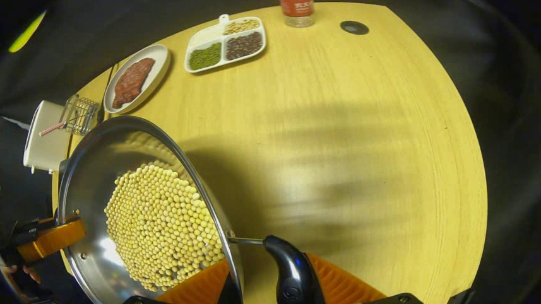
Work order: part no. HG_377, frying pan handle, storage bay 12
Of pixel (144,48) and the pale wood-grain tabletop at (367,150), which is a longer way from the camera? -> pixel (144,48)
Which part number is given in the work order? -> HG_377
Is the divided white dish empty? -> No, it isn't.
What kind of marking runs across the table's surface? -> The table has a fine, light wood-grain pattern.
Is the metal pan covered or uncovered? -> Uncovered.
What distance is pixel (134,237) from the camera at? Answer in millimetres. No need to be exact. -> 183
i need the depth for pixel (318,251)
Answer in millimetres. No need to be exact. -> 210
